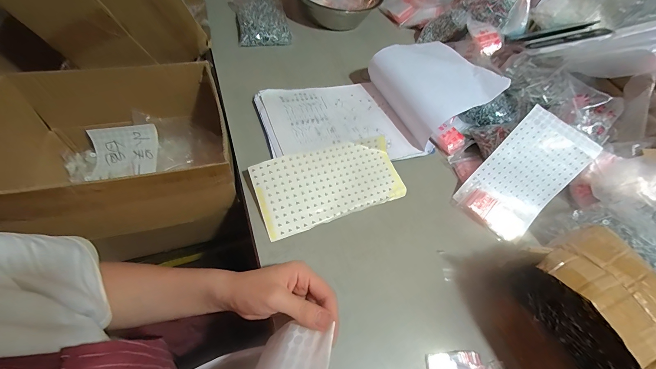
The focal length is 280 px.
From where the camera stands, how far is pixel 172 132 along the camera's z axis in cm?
60.8

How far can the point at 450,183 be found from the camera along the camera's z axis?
51.1 cm

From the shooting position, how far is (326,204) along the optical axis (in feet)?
1.449

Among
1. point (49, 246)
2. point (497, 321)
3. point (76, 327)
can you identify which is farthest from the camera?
point (497, 321)

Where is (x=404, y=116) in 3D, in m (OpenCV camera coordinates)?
(0.160, -0.141, 0.590)

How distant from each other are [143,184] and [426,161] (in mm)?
464

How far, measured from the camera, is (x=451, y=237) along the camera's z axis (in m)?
0.446

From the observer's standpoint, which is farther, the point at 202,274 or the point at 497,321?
the point at 497,321

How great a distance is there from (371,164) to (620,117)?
497 mm

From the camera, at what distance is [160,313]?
354 millimetres

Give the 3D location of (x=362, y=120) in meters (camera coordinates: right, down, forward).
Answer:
(0.067, -0.125, 0.553)

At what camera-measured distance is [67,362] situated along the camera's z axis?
0.660 ft

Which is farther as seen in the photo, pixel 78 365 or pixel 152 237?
pixel 152 237

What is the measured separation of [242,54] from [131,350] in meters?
0.574

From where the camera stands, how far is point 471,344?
0.361 metres

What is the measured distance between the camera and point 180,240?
539 millimetres

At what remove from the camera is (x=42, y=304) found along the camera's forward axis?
0.226 metres

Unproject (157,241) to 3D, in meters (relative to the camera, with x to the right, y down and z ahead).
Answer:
(-0.310, 0.104, 0.511)

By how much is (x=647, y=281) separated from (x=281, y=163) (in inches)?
18.27

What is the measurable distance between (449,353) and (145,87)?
2.112 ft

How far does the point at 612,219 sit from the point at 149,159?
79.2cm

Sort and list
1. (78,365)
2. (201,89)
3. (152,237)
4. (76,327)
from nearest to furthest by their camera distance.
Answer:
(78,365)
(76,327)
(152,237)
(201,89)

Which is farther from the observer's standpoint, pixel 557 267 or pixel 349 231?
pixel 349 231
